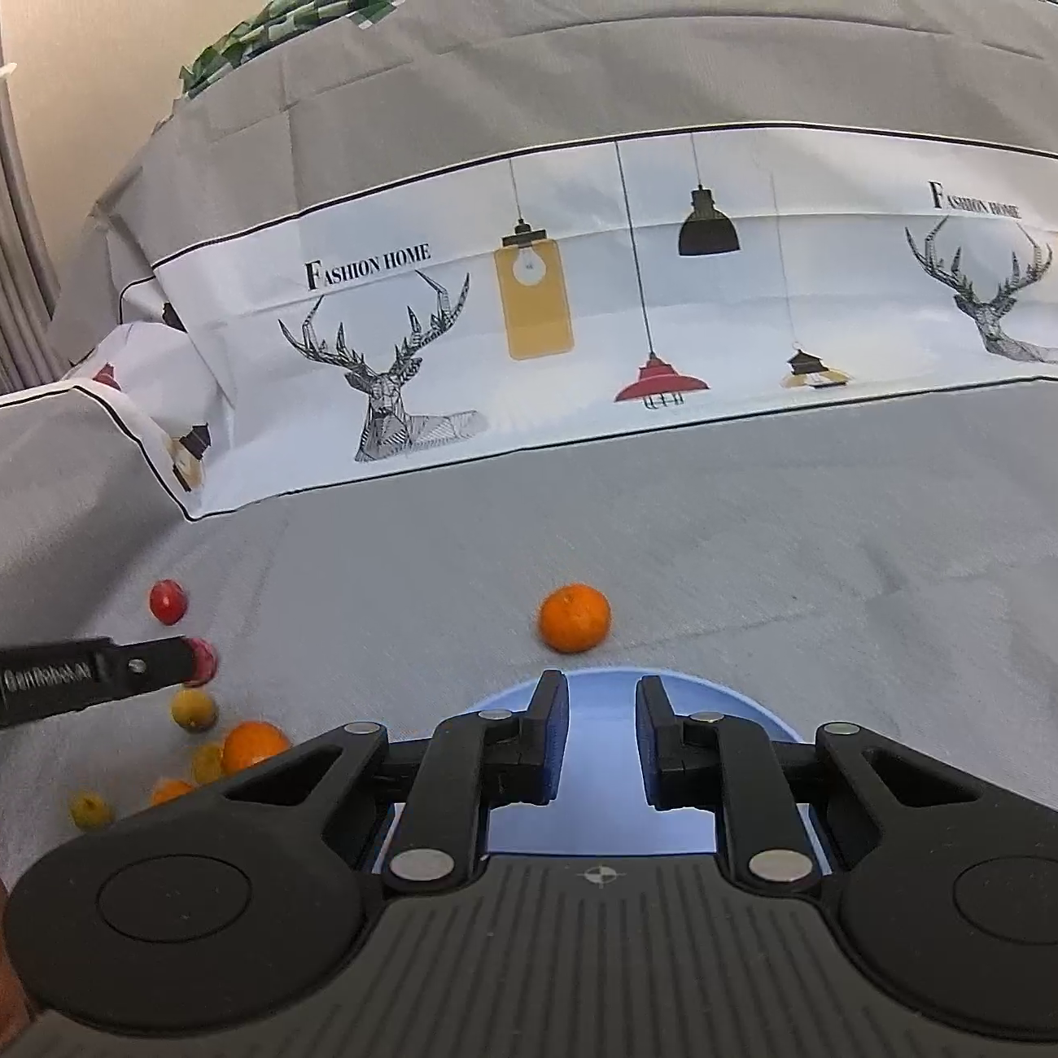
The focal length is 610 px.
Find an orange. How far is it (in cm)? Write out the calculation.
Position in the image: (574, 619)
Edges: (536, 618), (611, 618)
Apparent span = 611 - 536 = 75 px
Actual span ≈ 4.0 cm
Depth = focal length × actual span / apparent span = 610 × 4.0 / 75 = 32.5 cm
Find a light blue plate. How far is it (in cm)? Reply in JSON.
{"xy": [609, 815], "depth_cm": 24.4}
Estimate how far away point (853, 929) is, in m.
0.046
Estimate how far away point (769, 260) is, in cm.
50.9
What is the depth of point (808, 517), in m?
0.373
